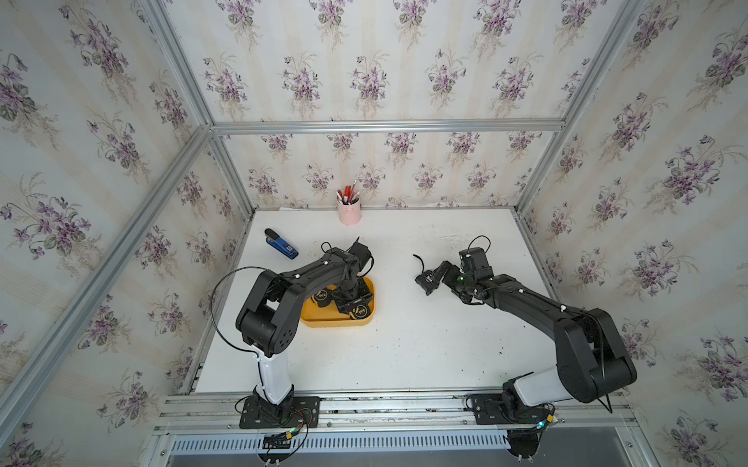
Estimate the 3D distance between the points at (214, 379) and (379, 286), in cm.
56.4
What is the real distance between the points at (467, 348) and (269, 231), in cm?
80.2
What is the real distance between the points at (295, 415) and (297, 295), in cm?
44.4
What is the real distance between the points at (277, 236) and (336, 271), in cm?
51.3
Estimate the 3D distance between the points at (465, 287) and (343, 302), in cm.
34.7
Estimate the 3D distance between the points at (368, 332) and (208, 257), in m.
0.61
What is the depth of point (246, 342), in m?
0.53
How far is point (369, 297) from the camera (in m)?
0.85
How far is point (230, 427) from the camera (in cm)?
72.8
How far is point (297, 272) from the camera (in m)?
0.56
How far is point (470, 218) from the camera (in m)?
1.24
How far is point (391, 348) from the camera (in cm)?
85.9
